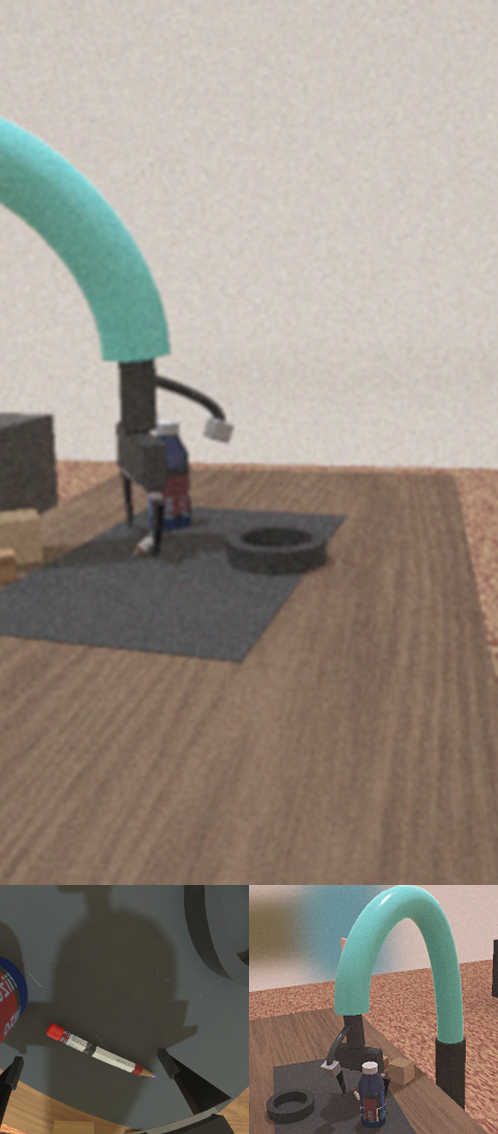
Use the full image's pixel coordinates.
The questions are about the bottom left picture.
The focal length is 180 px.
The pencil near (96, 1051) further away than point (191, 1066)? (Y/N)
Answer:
N
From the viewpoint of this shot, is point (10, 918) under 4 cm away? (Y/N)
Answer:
N
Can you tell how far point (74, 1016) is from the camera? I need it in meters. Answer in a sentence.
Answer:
Point (74, 1016) appears at a camera distance of 0.118 m.
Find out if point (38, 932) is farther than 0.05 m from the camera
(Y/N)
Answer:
Y
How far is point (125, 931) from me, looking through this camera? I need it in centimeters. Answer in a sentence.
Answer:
The distance between the lens and point (125, 931) is 10.2 cm.
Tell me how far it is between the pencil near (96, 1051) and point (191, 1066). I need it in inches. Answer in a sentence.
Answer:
From the pencil near (96, 1051) to point (191, 1066) it is 4.0 in.
